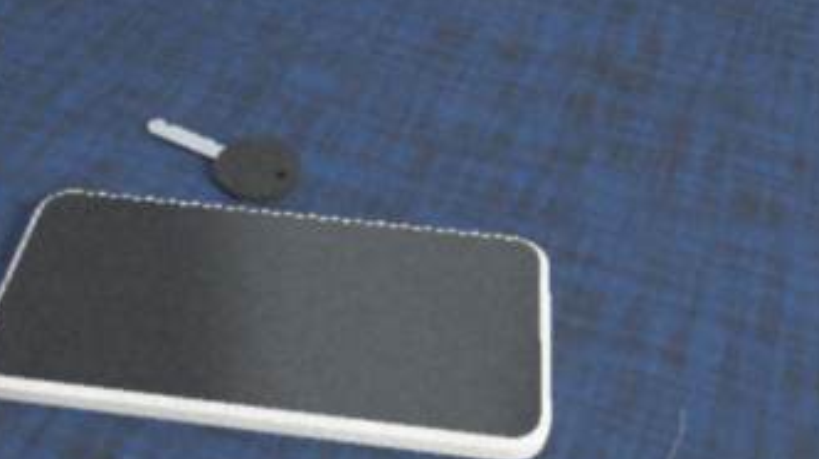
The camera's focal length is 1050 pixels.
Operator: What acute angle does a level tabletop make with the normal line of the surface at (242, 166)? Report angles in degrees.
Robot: Roughly 90 deg.
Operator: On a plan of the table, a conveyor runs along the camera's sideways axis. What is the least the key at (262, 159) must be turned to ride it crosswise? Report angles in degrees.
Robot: Roughly 83 deg.
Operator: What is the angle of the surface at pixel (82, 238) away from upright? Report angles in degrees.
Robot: Roughly 90 deg.
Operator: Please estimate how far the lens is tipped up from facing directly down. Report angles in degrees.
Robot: Roughly 45 deg.
